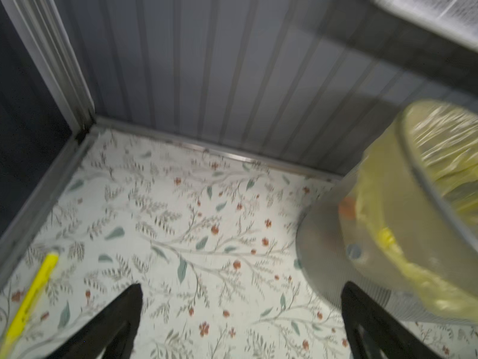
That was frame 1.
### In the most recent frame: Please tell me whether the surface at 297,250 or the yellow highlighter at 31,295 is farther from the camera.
surface at 297,250

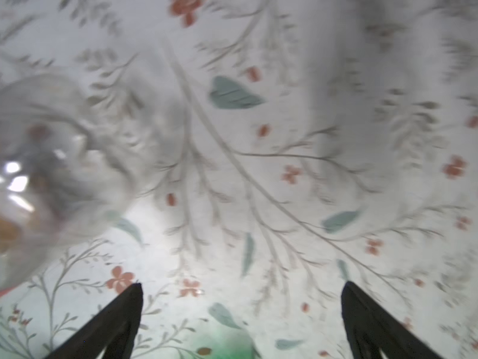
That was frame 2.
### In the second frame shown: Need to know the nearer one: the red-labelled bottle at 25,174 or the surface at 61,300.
red-labelled bottle at 25,174

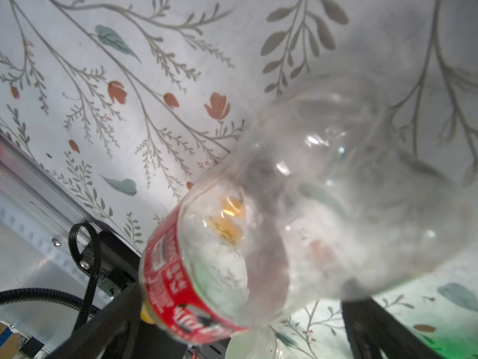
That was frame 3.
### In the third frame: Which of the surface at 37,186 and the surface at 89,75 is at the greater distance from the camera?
surface at 37,186

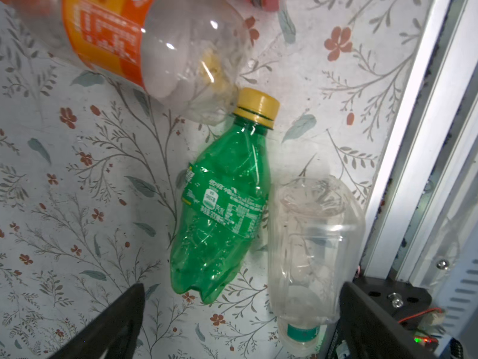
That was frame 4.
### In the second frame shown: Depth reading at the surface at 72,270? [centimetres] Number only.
13.1

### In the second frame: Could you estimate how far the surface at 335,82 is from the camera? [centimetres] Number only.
12.5

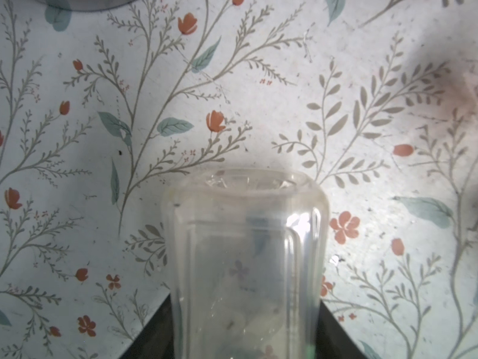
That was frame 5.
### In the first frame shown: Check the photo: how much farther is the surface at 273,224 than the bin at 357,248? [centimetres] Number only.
14.6

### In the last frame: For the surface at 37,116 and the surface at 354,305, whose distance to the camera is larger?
surface at 37,116

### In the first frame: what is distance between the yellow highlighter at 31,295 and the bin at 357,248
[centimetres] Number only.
45.7

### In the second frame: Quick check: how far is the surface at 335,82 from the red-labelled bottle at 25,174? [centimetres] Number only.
18.9

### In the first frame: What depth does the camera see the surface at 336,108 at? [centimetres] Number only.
42.7

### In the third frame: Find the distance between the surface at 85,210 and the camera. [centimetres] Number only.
16.9

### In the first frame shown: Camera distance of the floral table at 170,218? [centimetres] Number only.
38.8

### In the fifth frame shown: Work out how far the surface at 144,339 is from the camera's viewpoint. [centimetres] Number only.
6.4

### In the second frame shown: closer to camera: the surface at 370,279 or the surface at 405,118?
surface at 405,118

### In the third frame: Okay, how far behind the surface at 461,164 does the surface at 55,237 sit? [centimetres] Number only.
12.1

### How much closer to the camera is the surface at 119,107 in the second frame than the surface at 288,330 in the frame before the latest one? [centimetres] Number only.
6.6

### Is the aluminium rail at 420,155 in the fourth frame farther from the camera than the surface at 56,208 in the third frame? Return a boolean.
false

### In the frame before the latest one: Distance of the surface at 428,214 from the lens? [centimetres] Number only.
17.0

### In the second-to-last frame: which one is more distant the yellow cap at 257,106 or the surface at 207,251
surface at 207,251

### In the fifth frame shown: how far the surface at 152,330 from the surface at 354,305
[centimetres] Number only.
11.1

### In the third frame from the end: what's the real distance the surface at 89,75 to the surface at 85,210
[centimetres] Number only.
10.8

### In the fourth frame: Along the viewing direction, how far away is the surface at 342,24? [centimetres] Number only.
13.3

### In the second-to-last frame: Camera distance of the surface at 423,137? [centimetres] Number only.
15.1

